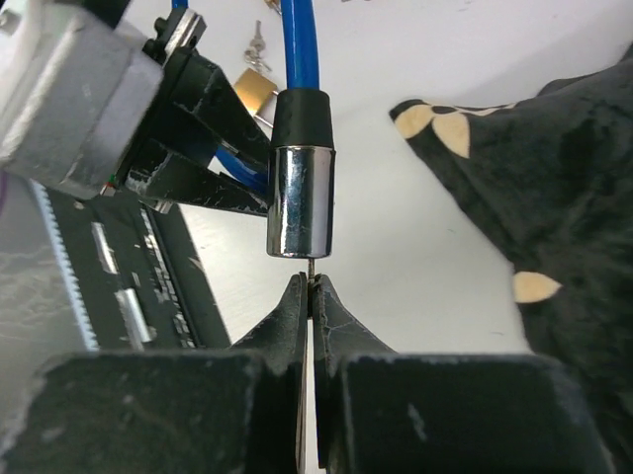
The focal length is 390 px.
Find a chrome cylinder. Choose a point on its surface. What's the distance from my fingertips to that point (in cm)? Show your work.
Where the fingertips would meet: at (311, 281), depth ~ 14.9 cm
Chrome cylinder: at (300, 170), depth ~ 13.2 cm
Ahead = object depth - fingertip depth = 13.2 - 14.9 = -1.7 cm
Right of the fingertips ~ -0.4 cm
Down from the fingertips ~ -4.0 cm
Distance = sqrt(ahead**2 + right**2 + down**2) = sqrt((-1.7)**2 + (-0.4)**2 + (-4.0)**2) = 4.4 cm
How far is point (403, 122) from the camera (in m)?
0.483
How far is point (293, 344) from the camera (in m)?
0.082
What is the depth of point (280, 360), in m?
0.070
